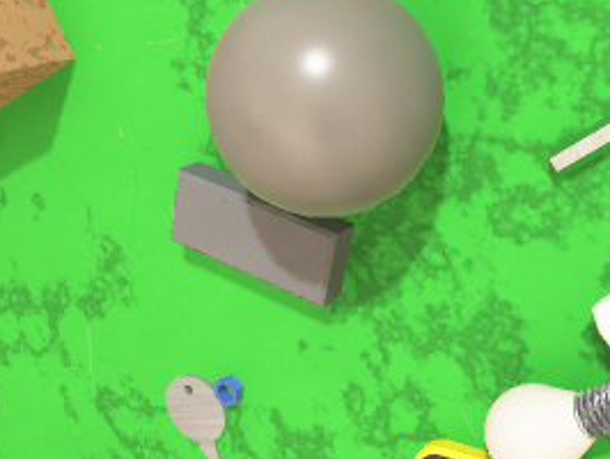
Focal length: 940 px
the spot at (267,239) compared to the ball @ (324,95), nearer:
the ball @ (324,95)
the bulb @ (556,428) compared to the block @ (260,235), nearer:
the bulb
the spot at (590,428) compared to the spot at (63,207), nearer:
the spot at (590,428)
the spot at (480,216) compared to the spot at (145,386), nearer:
the spot at (480,216)
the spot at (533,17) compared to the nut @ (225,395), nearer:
the spot at (533,17)
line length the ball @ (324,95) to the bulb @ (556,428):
11.3cm
